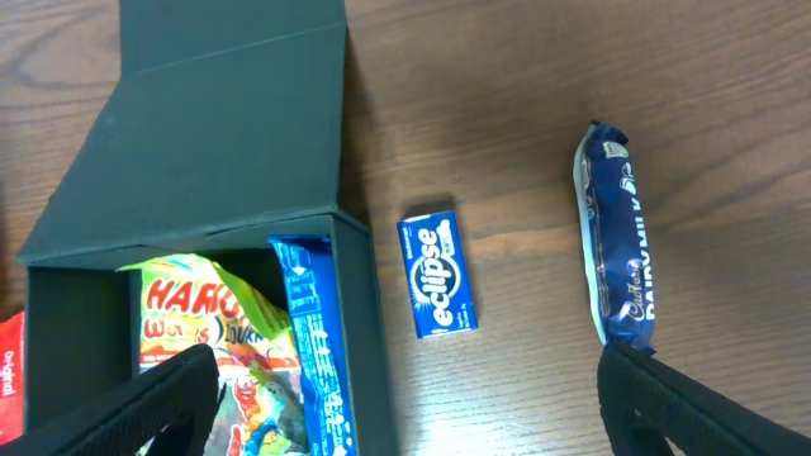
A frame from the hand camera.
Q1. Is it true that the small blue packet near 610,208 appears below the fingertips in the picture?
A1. no

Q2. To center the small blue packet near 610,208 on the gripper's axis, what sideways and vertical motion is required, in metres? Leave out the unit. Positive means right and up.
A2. 0.125, -0.022

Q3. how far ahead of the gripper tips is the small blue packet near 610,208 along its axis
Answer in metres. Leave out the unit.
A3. 0.159

